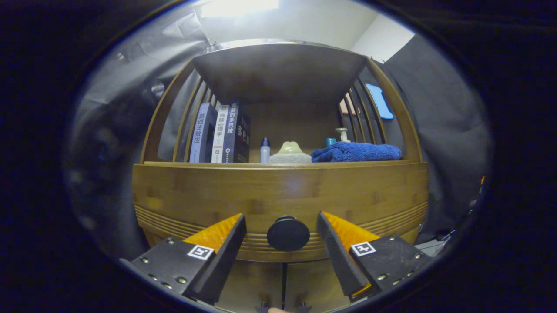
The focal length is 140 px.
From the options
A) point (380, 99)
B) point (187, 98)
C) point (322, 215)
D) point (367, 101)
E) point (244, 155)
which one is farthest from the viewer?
point (380, 99)

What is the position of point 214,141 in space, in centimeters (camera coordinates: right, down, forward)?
(-19.5, -7.1, 37.7)

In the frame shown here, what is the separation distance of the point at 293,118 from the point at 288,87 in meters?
0.158

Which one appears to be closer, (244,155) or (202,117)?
(202,117)

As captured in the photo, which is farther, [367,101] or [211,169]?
[367,101]

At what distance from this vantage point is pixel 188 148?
0.333m

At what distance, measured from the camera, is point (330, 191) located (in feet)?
0.502

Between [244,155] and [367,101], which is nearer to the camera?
[367,101]

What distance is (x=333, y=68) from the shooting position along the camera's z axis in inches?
13.83

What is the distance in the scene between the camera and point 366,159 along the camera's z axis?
21.5 centimetres

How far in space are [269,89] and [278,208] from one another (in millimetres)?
519

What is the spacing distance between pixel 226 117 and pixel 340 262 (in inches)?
17.86

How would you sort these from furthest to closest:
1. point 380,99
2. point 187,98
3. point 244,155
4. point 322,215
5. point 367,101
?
point 380,99, point 187,98, point 244,155, point 367,101, point 322,215

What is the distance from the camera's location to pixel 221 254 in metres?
0.067

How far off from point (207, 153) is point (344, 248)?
1.358ft

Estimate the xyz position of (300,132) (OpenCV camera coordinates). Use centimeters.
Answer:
(7.6, -14.1, 56.9)

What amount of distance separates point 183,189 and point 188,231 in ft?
0.219

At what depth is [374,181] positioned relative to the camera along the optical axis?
0.156 m

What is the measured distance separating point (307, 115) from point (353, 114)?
0.674ft

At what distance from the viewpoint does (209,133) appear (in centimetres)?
39.3

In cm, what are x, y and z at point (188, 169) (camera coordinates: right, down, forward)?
(-11.9, 1.1, 15.4)

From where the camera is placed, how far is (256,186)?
0.152 m

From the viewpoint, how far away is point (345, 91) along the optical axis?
0.472 m
